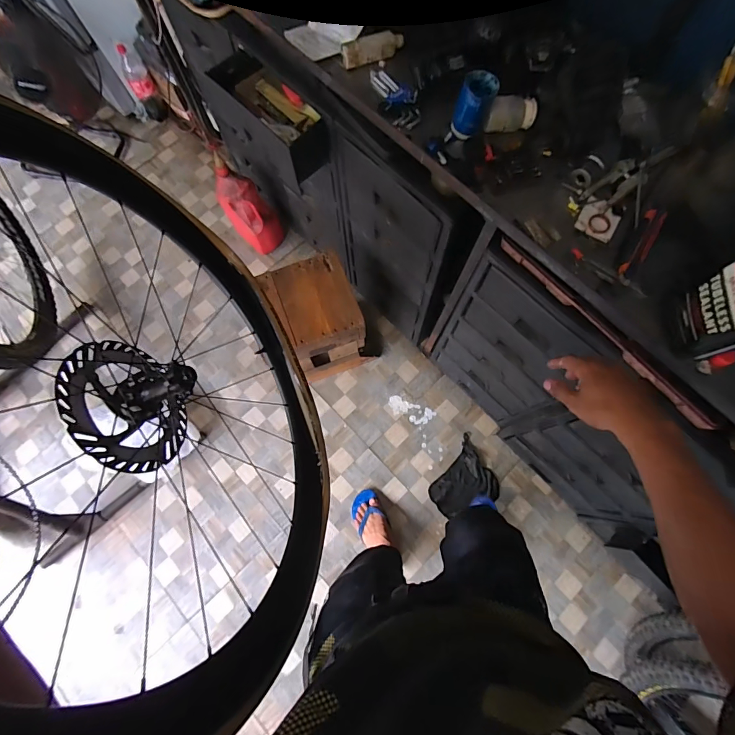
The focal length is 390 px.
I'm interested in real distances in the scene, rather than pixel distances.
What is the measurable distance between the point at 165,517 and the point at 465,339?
114.3 centimetres

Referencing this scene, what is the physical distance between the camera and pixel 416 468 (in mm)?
1372

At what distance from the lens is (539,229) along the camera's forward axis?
647 mm

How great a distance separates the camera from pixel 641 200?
25.74 inches

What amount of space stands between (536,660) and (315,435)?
1.412 feet

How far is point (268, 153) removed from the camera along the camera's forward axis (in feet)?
4.43

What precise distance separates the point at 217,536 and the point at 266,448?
32.5cm

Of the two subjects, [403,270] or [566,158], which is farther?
[403,270]

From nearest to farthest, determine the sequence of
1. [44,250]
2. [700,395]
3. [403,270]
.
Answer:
[700,395], [403,270], [44,250]

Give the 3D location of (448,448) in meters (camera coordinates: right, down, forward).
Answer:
(0.285, 0.285, 1.390)

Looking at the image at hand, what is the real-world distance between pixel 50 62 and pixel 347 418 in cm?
186.2

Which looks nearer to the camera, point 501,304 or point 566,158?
point 566,158

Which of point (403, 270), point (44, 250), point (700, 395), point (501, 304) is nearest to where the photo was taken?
point (700, 395)

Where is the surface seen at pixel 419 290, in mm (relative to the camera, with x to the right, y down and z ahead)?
(151, -225, 1151)

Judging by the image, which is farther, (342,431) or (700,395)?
(342,431)

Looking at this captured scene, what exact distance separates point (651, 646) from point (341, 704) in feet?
3.85

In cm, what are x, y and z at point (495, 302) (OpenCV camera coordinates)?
(28.4, -14.3, 87.4)

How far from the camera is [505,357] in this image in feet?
3.40

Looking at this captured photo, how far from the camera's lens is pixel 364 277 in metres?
1.42

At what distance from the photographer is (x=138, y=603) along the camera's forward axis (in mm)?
1279

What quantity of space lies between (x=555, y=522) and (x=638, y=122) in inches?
45.89

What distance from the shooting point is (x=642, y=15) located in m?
0.67

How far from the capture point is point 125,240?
5.327ft
